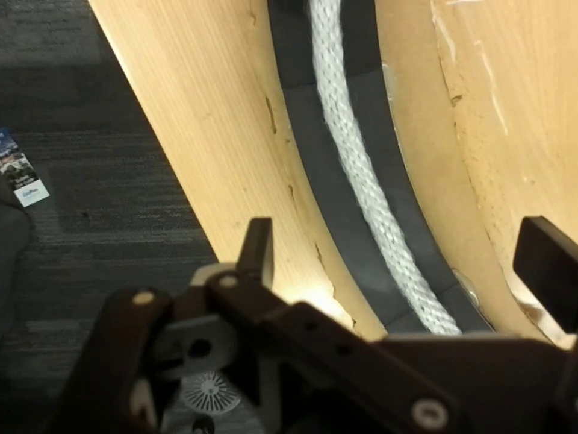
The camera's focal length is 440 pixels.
The spot at (490, 55) lies at roughly 13.3 inches from the camera.
As for the spot at (316, 415) and the spot at (112, 312), the farther away is the spot at (112, 312).
The camera's distance to the spot at (407, 257) comes out to 12.9 inches.
Seen from the camera, the spot at (90, 200) lies at a depth of 61.4 inches.
Of the two, the spot at (509, 357) and the spot at (161, 79), the one nearest the camera is the spot at (509, 357).
